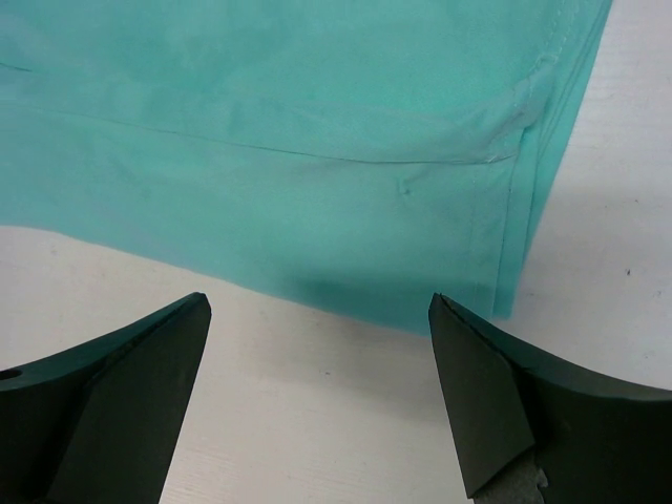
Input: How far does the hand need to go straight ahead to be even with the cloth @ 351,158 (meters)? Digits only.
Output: 0.089
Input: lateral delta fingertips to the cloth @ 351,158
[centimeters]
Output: right 1.3
